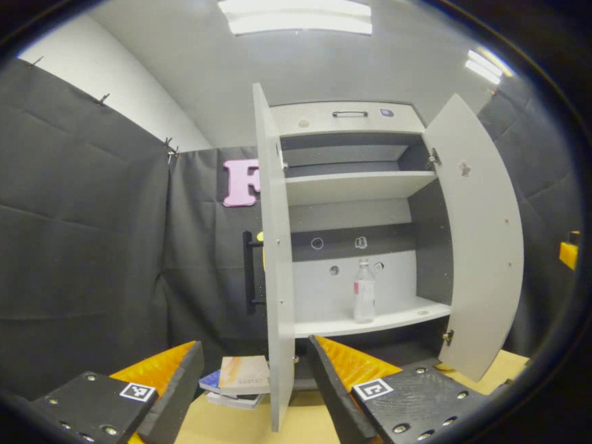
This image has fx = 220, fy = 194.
Range to point [86, 233], in cm? Number only.
53.5

If you stretched a string from point [432, 272] straight to point [86, 233], how long would it be, in cm? Number only.
134.3

What's the distance to point [101, 299] from the camera position, in cm? Number only.
54.0

Relative to point [432, 272], how far back does point [332, 297] sit, in cm? Number only.
13.9

Could you work out the distance between point [333, 213] and point [245, 215], in cm? Number only.
56.3

From this vantage point, how far off is point [111, 357], in cm? Number only.
46.6

Is point [245, 215] farther from the camera than point [333, 213]?
yes

